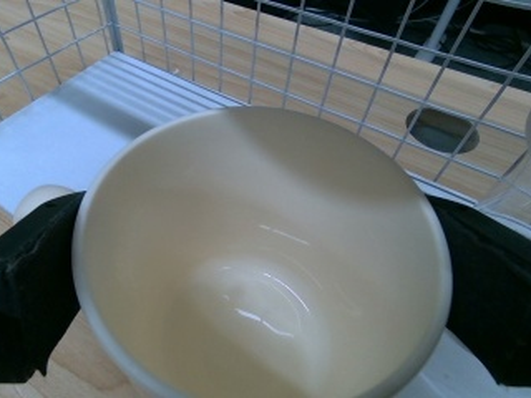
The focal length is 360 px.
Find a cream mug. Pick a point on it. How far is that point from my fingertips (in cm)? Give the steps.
Where the fingertips would meet: pixel (248, 219), depth ≈ 11.2 cm
Cream mug: pixel (261, 261), depth ≈ 11.8 cm
Ahead = object depth − fingertip depth = 11.8 − 11.2 = 0.6 cm
Right of the fingertips ≈ 0.5 cm
Down from the fingertips ≈ 1.4 cm
Distance = √(ahead² + right² + down²) = √(0.6² + 0.5² + 1.4²) = 1.6 cm
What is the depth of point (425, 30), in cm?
144.0
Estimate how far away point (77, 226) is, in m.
0.08
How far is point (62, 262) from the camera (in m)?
0.07
